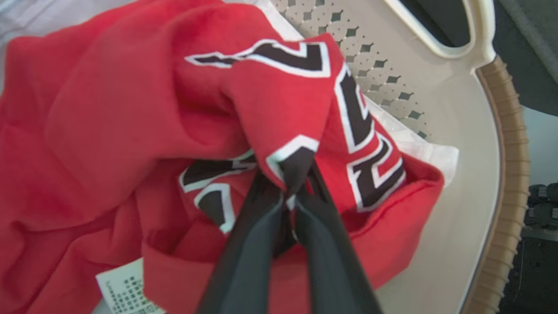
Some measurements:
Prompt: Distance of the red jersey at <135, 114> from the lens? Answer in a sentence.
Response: The red jersey at <135, 114> sits 9.6 cm from the camera.

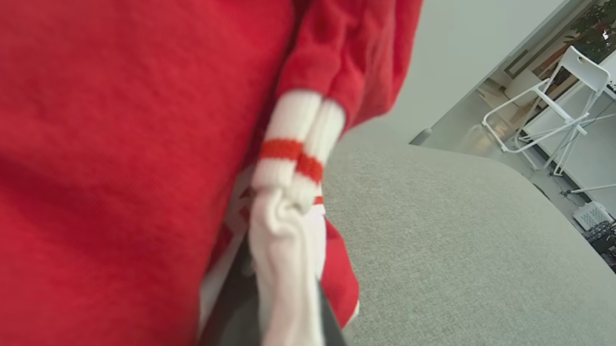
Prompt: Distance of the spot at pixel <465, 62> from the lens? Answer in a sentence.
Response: The spot at pixel <465, 62> sits 95.3 cm from the camera.

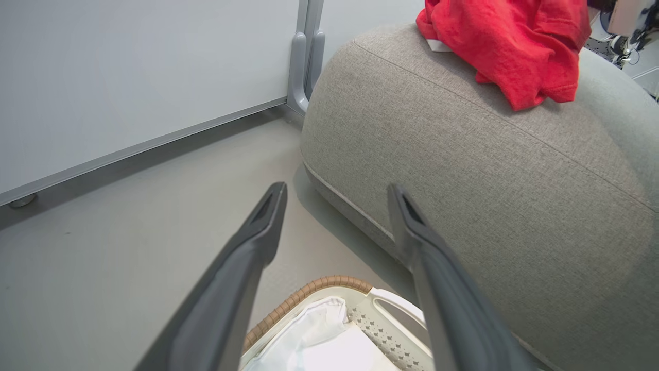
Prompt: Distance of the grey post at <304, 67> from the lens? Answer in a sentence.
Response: The grey post at <304, 67> sits 63.6 cm from the camera.

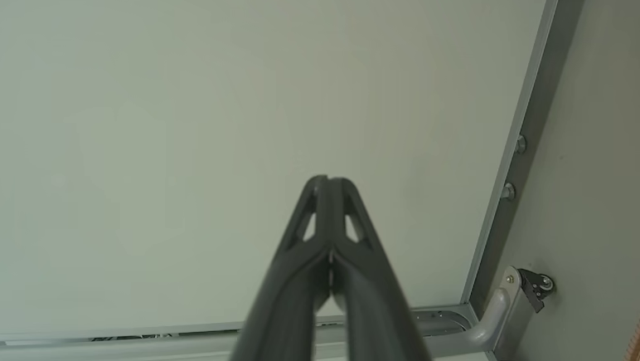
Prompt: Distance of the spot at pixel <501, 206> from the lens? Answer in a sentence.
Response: The spot at pixel <501, 206> sits 91.5 cm from the camera.

